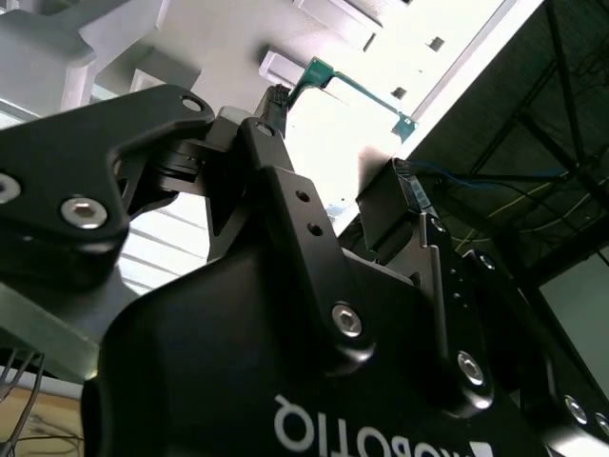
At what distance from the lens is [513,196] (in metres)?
1.354

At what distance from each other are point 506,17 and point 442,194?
1.134 m

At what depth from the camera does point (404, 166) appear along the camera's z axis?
160mm

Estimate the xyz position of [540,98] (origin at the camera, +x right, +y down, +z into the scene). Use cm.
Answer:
(70.8, -38.2, 110.6)

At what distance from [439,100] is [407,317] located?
0.236m

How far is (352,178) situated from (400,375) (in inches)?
3.95

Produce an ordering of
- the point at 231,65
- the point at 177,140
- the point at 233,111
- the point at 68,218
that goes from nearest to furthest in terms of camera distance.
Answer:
the point at 68,218 < the point at 177,140 < the point at 233,111 < the point at 231,65

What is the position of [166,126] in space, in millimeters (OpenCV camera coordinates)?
(-34, -25, 94)

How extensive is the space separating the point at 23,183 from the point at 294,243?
0.048 meters

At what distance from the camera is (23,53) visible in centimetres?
12.1

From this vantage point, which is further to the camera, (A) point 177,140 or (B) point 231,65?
(B) point 231,65

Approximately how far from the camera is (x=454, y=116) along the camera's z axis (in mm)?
1142

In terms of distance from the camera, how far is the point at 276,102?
0.443 ft

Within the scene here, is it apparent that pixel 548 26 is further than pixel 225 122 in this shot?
Yes

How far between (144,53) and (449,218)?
1.328 m

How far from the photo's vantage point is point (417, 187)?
152 millimetres

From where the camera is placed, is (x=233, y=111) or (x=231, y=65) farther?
(x=231, y=65)

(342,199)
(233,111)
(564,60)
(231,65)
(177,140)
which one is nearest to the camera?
(177,140)

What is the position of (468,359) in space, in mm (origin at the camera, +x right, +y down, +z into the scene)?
(35, 28, 79)

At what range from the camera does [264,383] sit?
0.061 m

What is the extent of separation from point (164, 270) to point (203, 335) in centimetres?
36.9

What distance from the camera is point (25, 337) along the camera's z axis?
63mm

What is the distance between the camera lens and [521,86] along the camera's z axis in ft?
3.559
